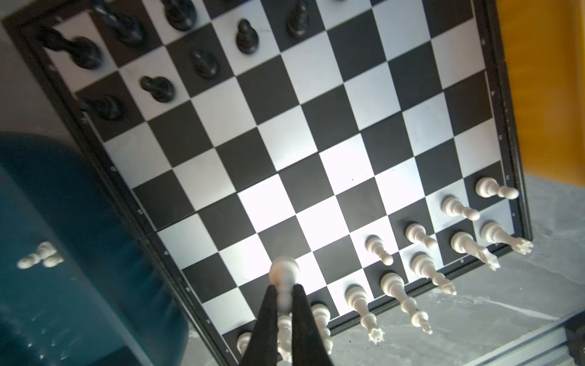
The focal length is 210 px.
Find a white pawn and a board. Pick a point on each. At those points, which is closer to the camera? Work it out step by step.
White pawn: pixel (283, 270), depth ≈ 9.8 cm
Board: pixel (316, 133), depth ≈ 15.9 cm
Compare the depths: 9.8 < 15.9
Answer: white pawn
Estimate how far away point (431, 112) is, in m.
0.162
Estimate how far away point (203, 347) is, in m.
0.214
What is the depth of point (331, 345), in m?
0.160
